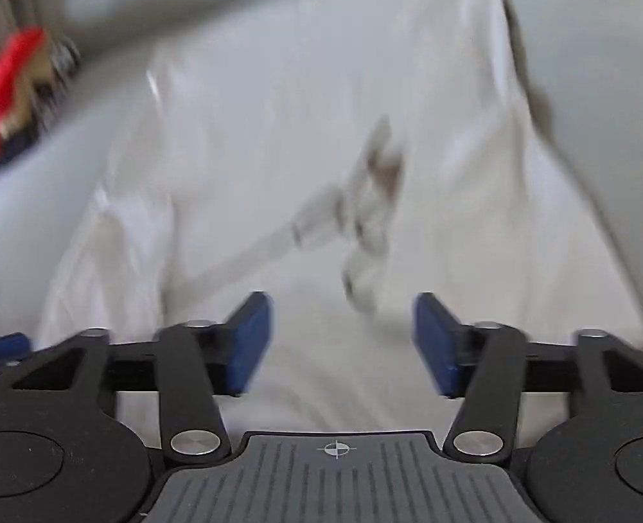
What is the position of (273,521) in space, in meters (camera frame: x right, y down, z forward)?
(-0.006, 0.030, 0.049)

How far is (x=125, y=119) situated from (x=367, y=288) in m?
0.450

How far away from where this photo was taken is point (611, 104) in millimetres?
253

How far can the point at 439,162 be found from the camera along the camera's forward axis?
1.103 ft

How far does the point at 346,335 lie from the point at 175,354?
19.7 centimetres

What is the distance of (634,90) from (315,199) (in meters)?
0.244

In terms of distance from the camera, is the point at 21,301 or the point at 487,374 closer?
the point at 487,374

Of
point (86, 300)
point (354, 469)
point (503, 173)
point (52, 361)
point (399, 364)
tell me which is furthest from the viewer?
point (86, 300)

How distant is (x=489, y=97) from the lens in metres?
0.359

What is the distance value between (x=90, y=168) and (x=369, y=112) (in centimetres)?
36.1

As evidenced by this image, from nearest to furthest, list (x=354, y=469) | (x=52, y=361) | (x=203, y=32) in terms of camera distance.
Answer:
(x=354, y=469) → (x=52, y=361) → (x=203, y=32)

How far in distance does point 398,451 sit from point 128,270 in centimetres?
36.9

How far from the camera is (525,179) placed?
11.60 inches

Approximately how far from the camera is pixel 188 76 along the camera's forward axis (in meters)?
0.566

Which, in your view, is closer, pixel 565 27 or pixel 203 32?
pixel 565 27

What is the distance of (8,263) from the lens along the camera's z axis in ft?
1.649

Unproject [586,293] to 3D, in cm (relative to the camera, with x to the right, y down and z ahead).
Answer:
(13.8, 2.0, 22.3)

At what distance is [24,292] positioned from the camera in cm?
45.8

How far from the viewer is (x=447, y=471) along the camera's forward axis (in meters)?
0.056

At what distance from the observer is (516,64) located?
35.5 centimetres

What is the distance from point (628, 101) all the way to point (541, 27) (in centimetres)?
13.1

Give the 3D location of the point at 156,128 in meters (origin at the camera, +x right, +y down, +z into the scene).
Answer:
(-0.196, -0.152, 0.524)
